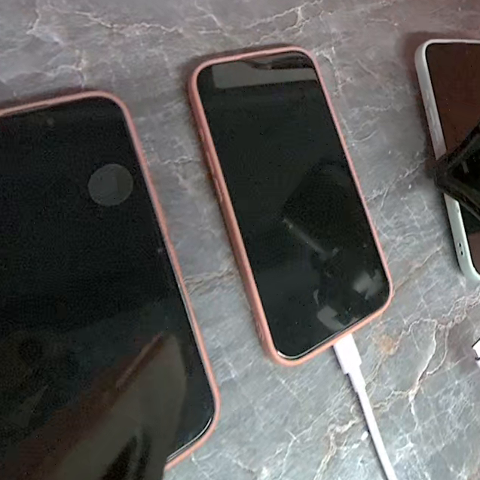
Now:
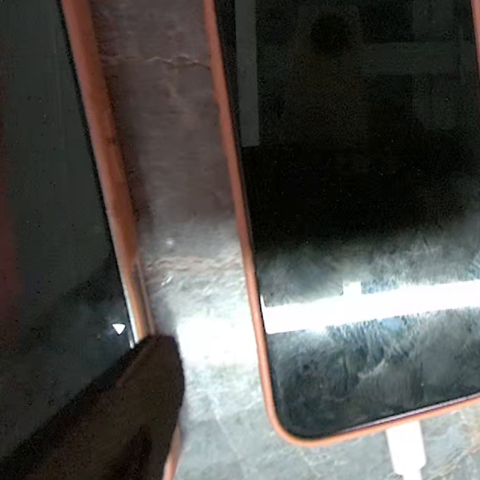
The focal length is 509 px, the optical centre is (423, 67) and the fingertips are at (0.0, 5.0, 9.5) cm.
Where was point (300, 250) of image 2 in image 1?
[269, 248]
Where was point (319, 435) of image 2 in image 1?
[299, 353]
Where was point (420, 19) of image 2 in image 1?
[303, 124]
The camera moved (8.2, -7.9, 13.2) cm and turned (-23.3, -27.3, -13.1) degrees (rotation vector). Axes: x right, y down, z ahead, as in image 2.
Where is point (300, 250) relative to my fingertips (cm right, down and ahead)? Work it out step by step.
Match in image 1: (269, 248)
Lens distortion: small
Without the rotation = (269, 248) rotated by (23.3, 27.3, 13.1) degrees = (509, 21)
Shift in y = 21 - 250 = -229 px
Pixels from centre = 21 - 67 = -46 px
Depth = (focal length * move down - pixels from centre * move ahead) / shift = (509 * (-7.9) - (-46) * 13.2) / (-229) = (-4021.1 - (-607.2)) / (-229) = -3413.9 / (-229) = 14.9 cm
Right of the camera ≈ -3.6 cm
Down from the camera ≈ 5.0 cm
Offset = (right, down, depth) - fingertips = (-3.6, 5.0, 14.9) - (0.0, 5.0, 9.5) = (-3.6, 0.0, 5.4) cm
Would closing now pinch that exact spot? no
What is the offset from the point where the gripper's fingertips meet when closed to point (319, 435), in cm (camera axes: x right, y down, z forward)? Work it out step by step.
Match in image 1: (299, 353)
Lens distortion: small
Without the rotation = (299, 353) rotated by (23.3, 27.3, 13.1) degrees = (516, 113)
Shift in y = 113 - 435 = -322 px
Pixels from centre = 113 - 67 = 46 px
Depth = (focal length * move down - pixels from centre * move ahead) / shift = (509 * (-7.9) - 46 * 13.2) / (-322) = (-4021.1 - 607.2) / (-322) = -4628.3 / (-322) = 14.4 cm
Right of the camera ≈ -3.0 cm
Down from the camera ≈ 9.8 cm
Offset = (right, down, depth) - fingertips = (-3.0, 9.8, 14.4) - (0.0, 5.0, 9.5) = (-3.0, 4.8, 4.9) cm
Would closing now pinch that exact spot? no
